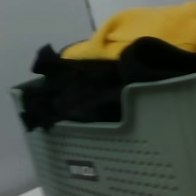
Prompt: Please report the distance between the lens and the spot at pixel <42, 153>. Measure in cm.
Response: 59

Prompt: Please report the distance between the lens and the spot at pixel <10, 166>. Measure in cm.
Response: 82

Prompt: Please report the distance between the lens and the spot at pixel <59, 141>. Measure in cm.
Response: 54

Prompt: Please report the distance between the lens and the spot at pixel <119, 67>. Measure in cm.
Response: 40

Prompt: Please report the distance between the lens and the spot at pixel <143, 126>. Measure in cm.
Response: 42

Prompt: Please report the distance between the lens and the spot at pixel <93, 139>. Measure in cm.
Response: 48

